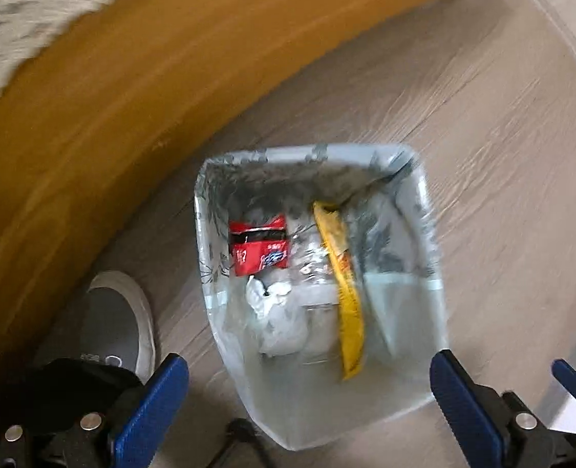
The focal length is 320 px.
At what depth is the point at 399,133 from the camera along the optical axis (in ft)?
1.604

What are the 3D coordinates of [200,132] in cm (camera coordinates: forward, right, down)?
(32.5, -9.6, -11.2)

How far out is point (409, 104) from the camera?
497 millimetres

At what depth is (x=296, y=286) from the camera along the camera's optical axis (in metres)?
0.377

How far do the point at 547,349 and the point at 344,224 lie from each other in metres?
0.593

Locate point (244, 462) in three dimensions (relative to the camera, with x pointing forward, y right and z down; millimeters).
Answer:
(414, -79, 369)

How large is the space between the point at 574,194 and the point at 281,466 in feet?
2.977

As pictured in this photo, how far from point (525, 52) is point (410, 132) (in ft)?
1.828

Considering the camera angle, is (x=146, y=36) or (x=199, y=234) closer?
(x=146, y=36)

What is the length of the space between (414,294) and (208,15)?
30.6 centimetres

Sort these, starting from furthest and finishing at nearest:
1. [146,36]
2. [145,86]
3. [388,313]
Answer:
[388,313] > [145,86] > [146,36]

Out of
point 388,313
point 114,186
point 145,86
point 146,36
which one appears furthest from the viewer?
point 388,313

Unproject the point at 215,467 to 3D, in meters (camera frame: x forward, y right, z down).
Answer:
(0.371, -0.117, 0.346)

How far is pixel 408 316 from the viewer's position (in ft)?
1.049

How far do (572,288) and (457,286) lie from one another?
1.333 ft

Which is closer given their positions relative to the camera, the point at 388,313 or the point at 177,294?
the point at 388,313

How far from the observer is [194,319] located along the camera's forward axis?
0.416 metres

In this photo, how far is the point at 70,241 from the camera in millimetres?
248

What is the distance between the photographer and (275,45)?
0.270 meters

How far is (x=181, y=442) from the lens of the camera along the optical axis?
15.67 inches

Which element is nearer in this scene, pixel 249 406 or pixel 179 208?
pixel 249 406

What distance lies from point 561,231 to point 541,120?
279 mm

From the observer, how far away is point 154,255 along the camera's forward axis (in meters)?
0.414
